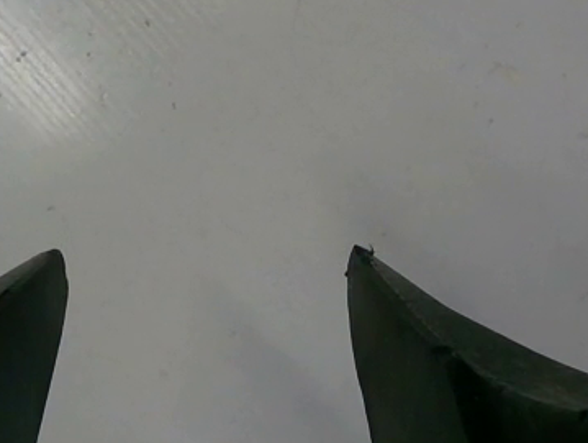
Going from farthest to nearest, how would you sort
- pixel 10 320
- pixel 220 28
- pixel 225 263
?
pixel 225 263
pixel 220 28
pixel 10 320

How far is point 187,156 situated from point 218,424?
0.137 m

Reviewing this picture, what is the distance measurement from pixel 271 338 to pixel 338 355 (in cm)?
3.4

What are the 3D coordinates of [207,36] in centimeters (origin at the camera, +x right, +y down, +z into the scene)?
(-4.0, -8.5, 29.1)

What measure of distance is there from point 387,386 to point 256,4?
0.714 feet

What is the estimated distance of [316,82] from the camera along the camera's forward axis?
296mm

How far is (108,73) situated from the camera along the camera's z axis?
294 millimetres

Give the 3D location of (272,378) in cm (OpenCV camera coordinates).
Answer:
(-1.2, 7.8, 32.7)

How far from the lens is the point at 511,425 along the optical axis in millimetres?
66

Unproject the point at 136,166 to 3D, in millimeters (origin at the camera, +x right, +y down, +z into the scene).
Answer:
(-76, -26, 304)

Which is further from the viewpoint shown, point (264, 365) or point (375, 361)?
point (264, 365)

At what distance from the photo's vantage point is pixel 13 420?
11.2cm

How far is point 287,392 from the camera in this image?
328mm

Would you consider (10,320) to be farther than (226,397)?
No

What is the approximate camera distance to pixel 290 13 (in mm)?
289

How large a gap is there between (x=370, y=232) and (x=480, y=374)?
0.752ft

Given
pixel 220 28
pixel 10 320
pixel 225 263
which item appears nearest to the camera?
pixel 10 320

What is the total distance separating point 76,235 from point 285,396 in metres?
0.132

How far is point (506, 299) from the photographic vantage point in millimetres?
318

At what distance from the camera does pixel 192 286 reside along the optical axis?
12.46 inches

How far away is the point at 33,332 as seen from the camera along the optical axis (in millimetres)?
121

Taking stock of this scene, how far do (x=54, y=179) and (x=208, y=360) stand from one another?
0.386ft

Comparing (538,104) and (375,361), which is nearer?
(375,361)
